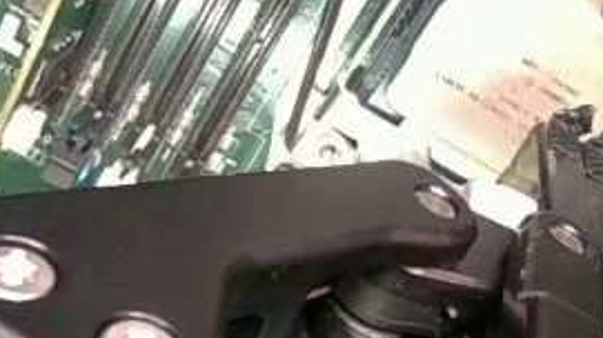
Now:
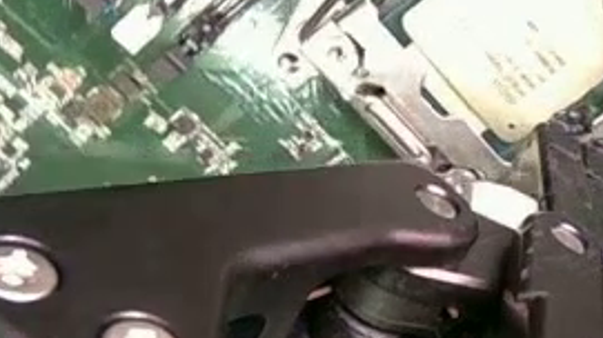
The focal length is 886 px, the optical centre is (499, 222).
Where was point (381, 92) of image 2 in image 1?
hidden
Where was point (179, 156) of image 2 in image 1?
hidden
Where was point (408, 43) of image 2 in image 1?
[401, 120]
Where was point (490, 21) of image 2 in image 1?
[481, 71]
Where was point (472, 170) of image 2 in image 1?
hidden
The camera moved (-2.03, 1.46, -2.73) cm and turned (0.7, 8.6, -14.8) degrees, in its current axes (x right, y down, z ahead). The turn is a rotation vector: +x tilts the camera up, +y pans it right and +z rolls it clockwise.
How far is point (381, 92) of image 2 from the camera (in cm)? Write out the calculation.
In image 1: hidden, so can't triangulate
Estimated depth ≈ 21.4 cm
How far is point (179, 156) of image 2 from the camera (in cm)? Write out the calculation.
In image 1: hidden, so can't triangulate
Estimated depth ≈ 22.6 cm
